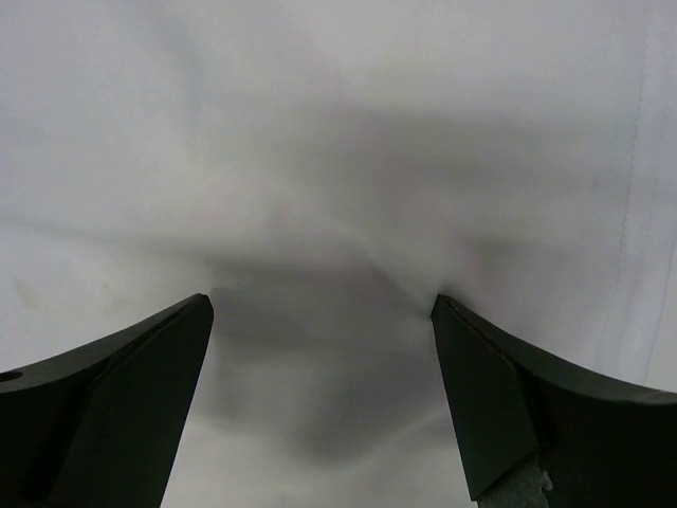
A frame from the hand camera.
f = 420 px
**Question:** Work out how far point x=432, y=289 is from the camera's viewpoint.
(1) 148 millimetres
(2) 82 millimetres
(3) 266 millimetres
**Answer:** 1

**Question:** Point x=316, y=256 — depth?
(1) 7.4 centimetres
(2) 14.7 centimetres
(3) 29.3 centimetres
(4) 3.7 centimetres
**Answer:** 2

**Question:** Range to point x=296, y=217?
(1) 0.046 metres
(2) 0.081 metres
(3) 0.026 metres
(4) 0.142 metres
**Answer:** 4

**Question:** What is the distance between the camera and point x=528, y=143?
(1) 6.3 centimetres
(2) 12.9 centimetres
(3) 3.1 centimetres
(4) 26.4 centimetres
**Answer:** 2

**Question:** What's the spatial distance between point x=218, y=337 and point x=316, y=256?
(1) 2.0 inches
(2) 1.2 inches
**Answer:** 1

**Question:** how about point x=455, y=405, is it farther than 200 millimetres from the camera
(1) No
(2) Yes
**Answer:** 1

